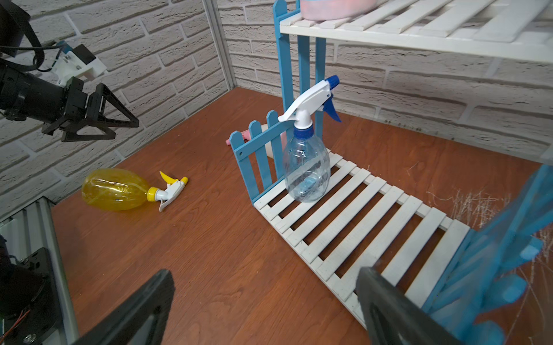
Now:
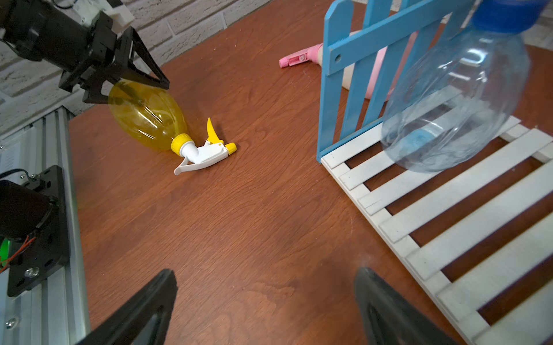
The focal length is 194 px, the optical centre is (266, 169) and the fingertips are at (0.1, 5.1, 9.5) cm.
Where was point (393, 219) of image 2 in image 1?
[293, 232]
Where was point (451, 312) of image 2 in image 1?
[322, 277]
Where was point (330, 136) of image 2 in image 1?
[256, 190]
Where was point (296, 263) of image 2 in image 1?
[241, 275]
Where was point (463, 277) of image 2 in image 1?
[328, 257]
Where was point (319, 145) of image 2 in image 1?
[250, 196]
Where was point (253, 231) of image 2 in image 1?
[212, 262]
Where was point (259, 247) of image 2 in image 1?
[217, 272]
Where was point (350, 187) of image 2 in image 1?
[270, 219]
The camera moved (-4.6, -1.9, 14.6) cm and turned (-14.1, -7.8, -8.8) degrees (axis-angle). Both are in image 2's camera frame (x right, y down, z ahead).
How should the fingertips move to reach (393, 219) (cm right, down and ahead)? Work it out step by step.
Same point in image 1: (293, 232)
Lens distortion: small
Corrected for the turn = (293, 232) rotated by (14.1, 7.8, 8.8) degrees = (312, 188)
Shift in x = 312 - 393 = -81 px
Pixels from centre = 312 - 266 = 46 px
Depth = (focal length * move right - pixels from centre * move ahead) / shift = (194 * (-4.6) - 46 * 14.6) / (-81) = (-892.4 - 671.6) / (-81) = -1564 / (-81) = 19.3 cm
Right of the camera ~ 12.6 cm
Down from the camera ~ 4.6 cm
Offset = (right, down, depth) - fingertips = (12.6, 4.6, 19.3) - (0.1, 5.1, 9.5) = (12.5, -0.5, 9.8) cm
Between the fingers? no
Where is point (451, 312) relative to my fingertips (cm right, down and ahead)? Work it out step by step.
Same point in image 1: (322, 277)
Lens distortion: small
Corrected for the turn = (322, 277) rotated by (14.1, 7.8, 8.8) degrees = (331, 233)
Shift in x = 331 - 451 = -120 px
Pixels from centre = 331 - 266 = 65 px
Depth = (focal length * move right - pixels from centre * move ahead) / shift = (194 * (-4.6) - 65 * 14.6) / (-120) = (-892.4 - 949) / (-120) = -1841.4 / (-120) = 15.3 cm
Right of the camera ~ 14.6 cm
Down from the camera ~ 10.6 cm
Offset = (right, down, depth) - fingertips = (14.6, 10.6, 15.3) - (0.1, 5.1, 9.5) = (14.5, 5.5, 5.8) cm
Between the fingers? no
